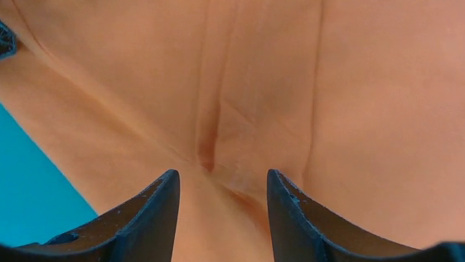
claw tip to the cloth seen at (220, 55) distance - 6.6 centimeters
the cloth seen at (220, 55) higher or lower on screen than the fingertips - higher
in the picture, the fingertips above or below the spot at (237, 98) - below
